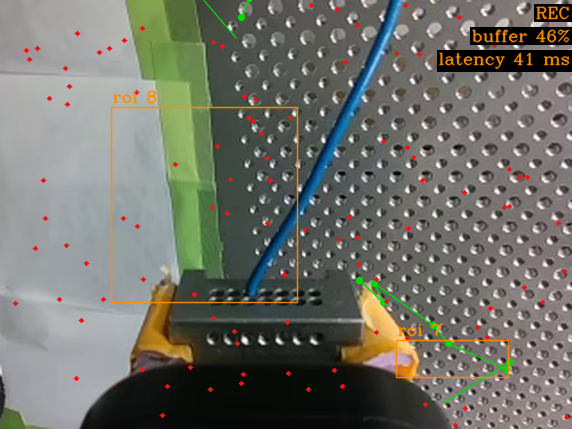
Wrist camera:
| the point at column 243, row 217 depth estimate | 43.9 centimetres |
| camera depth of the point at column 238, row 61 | 37.7 centimetres |
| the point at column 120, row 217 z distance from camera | 47.0 centimetres |
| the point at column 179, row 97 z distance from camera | 39.8 centimetres |
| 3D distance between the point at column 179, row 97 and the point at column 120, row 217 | 13.3 centimetres |
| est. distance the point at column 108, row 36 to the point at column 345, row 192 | 20.7 centimetres |
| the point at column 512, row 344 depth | 45.5 centimetres |
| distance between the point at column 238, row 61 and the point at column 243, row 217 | 12.5 centimetres |
